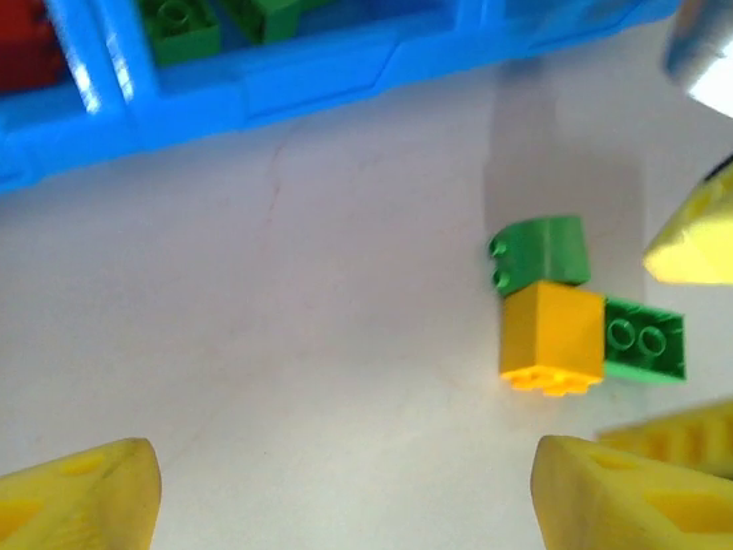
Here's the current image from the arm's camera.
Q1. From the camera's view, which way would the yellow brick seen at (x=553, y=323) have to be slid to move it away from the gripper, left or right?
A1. right

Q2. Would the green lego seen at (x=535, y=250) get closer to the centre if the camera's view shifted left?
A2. no

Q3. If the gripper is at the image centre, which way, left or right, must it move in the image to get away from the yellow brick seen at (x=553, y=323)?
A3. left

